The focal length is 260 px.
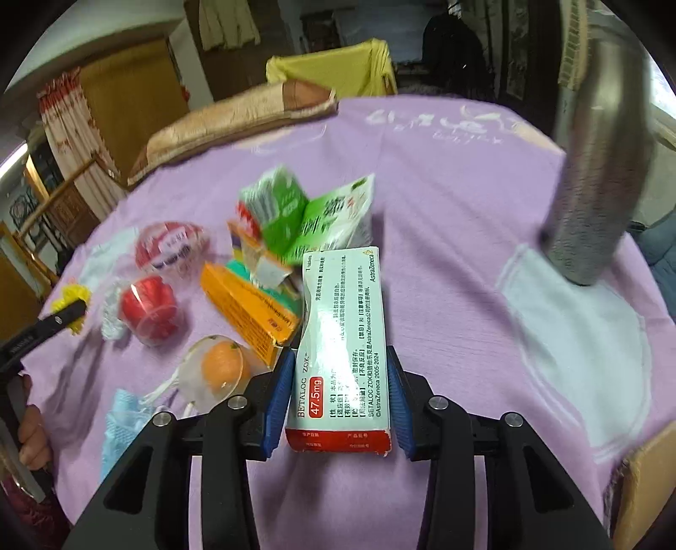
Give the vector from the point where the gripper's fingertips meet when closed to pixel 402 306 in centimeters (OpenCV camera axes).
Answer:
(3.8, -2.5, 2.8)

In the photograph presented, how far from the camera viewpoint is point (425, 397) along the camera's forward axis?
7.9cm

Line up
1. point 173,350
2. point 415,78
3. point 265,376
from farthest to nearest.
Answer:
point 415,78 > point 173,350 > point 265,376

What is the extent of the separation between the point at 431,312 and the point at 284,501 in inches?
5.32

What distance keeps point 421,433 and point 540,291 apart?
5.53 inches

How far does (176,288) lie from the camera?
183 millimetres

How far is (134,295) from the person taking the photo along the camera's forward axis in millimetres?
137

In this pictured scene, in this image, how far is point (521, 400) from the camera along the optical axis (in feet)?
0.334

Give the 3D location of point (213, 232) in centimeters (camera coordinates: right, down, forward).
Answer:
(-12.5, -5.6, 23.4)

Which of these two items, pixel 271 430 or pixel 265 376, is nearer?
pixel 271 430

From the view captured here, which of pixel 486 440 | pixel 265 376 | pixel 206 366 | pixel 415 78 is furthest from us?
pixel 415 78

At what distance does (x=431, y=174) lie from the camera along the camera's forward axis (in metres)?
0.246

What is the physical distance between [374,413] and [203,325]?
13.2 cm

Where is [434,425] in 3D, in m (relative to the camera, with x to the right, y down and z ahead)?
(0.029, 0.041, 0.067)

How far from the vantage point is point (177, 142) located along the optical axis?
1.542ft

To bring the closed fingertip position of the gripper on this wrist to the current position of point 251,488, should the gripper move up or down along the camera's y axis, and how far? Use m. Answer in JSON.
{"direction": "down", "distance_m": 0.069}

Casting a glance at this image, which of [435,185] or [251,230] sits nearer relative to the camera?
[251,230]

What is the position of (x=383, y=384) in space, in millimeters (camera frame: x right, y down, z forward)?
(18, 39, 99)

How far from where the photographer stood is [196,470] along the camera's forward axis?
0.342 feet

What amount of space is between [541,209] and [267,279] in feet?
0.831

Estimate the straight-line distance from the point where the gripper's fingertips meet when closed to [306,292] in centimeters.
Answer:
3.9

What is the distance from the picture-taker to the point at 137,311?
13.5 cm

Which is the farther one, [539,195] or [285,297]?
[539,195]

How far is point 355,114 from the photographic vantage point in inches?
16.49

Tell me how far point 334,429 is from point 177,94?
2.863 meters

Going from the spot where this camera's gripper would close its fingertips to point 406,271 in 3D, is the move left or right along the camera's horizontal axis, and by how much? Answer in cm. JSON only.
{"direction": "right", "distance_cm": 4.5}

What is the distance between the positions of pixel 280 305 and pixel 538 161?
36.5 cm
